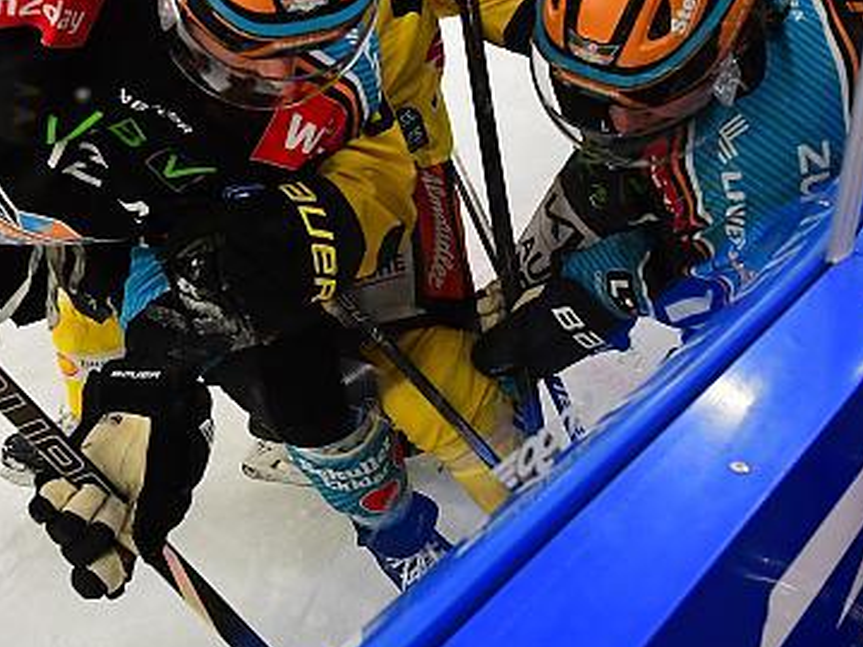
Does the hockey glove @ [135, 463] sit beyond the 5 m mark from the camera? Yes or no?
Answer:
no
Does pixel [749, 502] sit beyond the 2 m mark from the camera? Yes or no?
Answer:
no
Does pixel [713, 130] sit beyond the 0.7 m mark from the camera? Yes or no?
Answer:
yes
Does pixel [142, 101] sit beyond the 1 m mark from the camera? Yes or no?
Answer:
yes
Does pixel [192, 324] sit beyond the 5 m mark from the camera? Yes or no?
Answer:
no
